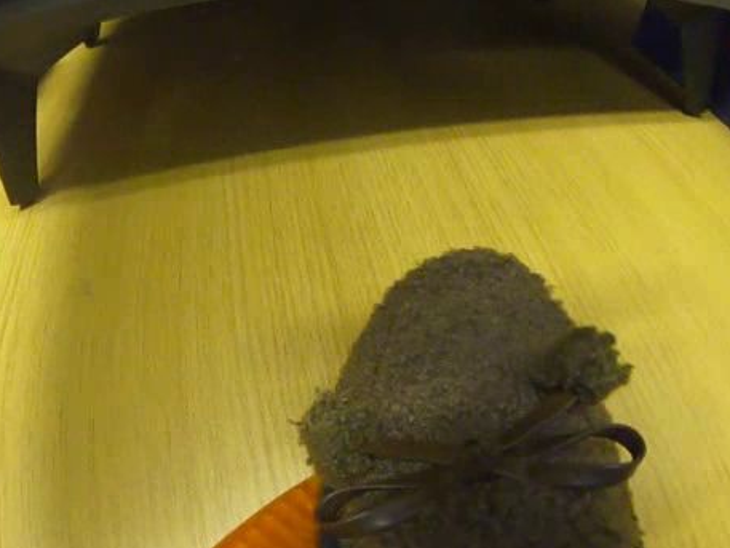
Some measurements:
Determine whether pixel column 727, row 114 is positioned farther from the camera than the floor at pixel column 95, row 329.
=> yes
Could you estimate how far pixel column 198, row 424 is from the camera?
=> It's 186mm away.
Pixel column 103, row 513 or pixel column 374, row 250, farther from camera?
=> Looks like pixel column 374, row 250.
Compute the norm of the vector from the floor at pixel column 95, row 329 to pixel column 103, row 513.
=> Just about 95mm.
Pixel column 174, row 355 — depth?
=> That's 205mm.
